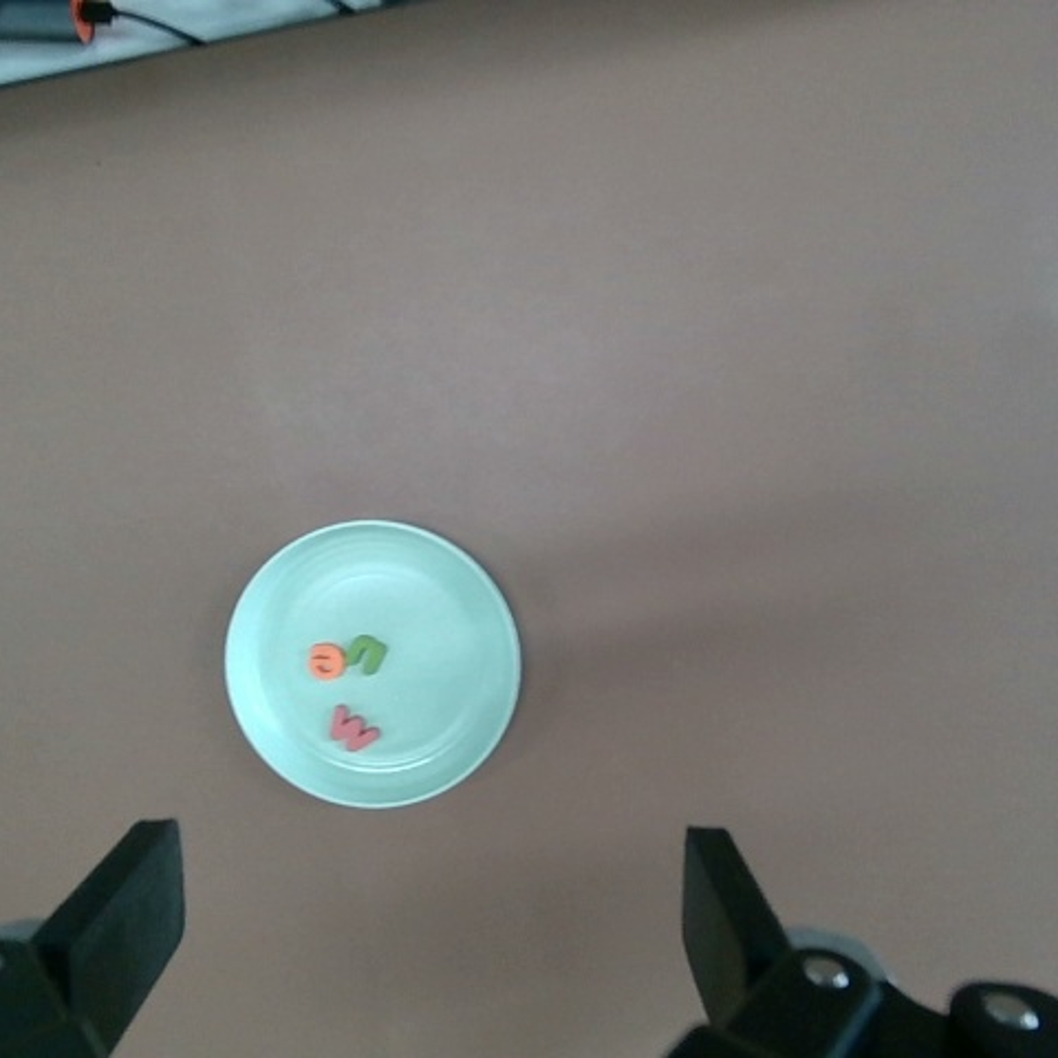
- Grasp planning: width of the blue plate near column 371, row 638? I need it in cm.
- about 19.8 cm
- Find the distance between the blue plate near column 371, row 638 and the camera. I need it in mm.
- about 596 mm
